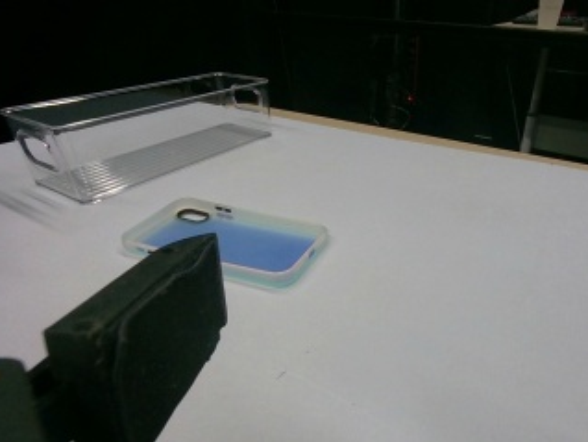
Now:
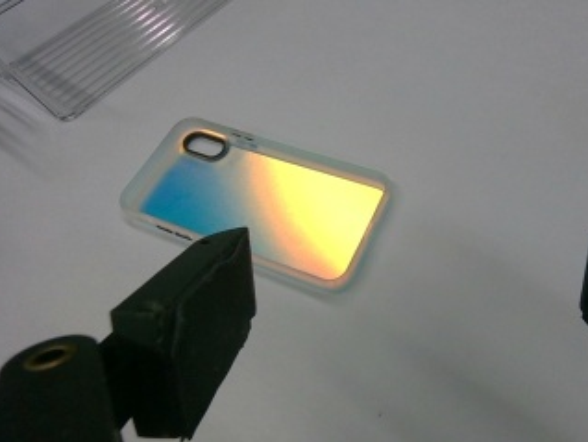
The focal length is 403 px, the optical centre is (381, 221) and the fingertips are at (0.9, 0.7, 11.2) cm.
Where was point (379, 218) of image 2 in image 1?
[317, 248]
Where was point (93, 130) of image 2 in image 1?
[105, 209]
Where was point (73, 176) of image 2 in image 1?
[82, 230]
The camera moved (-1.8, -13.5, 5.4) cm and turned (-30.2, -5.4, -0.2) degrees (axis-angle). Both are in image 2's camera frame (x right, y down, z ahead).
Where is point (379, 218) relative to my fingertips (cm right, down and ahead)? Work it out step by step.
In image 1: (317, 248)
Lens distortion: small
With the camera's turn undone = (317, 248) rotated by (30.2, 5.4, 0.2) degrees = (352, 22)
Shift in y = 22 - 218 = -196 px
Pixels from centre = 22 - 221 = -199 px
Depth = (focal length * move down - pixels from centre * move ahead) / shift = (403 * (-13.5) - (-199) * 5.4) / (-196) = (-5440.5 - (-1074.6)) / (-196) = -4365.9 / (-196) = 22.3 cm
Right of the camera = (x - centre x) * depth / focal length = (379 - 381) * 22.3 / 403 = -0.1 cm
Down from the camera = (y - centre y) * depth / focal length = (218 - 221) * 22.3 / 403 = -0.2 cm
Offset = (right, down, depth) - fingertips = (-0.1, -0.2, 22.3) - (0.9, 0.7, 11.2) = (-1.0, -0.9, 11.1) cm
Between the fingers? no
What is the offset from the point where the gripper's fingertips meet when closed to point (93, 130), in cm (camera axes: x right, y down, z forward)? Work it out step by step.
In image 1: (105, 209)
Lens distortion: small
With the camera's turn undone = (105, 209) rotated by (30.2, 5.4, 0.2) degrees = (118, -22)
Shift in y = -22 - 130 = -152 px
Pixels from centre = -22 - 221 = -243 px
Depth = (focal length * move down - pixels from centre * move ahead) / shift = (403 * (-13.5) - (-243) * 5.4) / (-152) = (-5440.5 - (-1312.2)) / (-152) = -4128.3 / (-152) = 27.2 cm
Right of the camera ≈ -19.7 cm
Down from the camera ≈ -6.2 cm
Offset = (right, down, depth) - fingertips = (-19.7, -6.2, 27.2) - (0.9, 0.7, 11.2) = (-20.6, -6.9, 16.0) cm
Between the fingers? no
